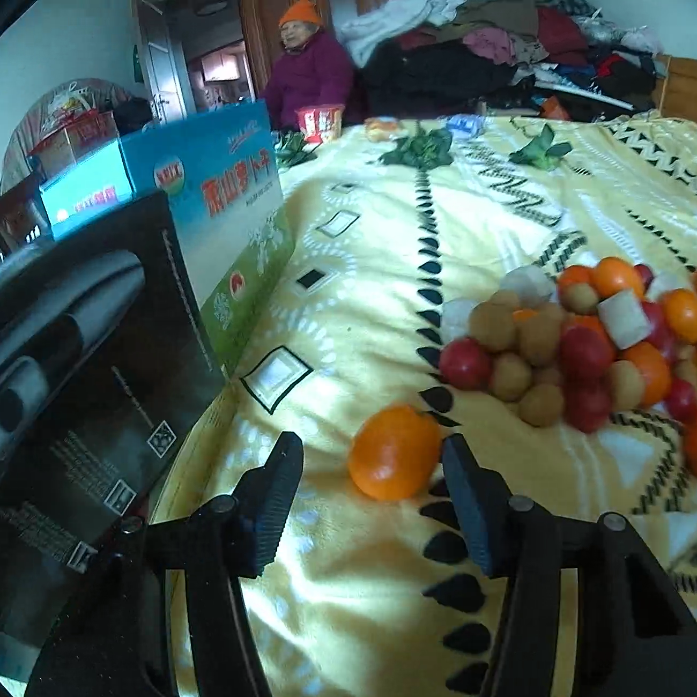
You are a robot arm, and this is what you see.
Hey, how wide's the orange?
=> roughly 3.3 centimetres
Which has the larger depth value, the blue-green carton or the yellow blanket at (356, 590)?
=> The blue-green carton is further.
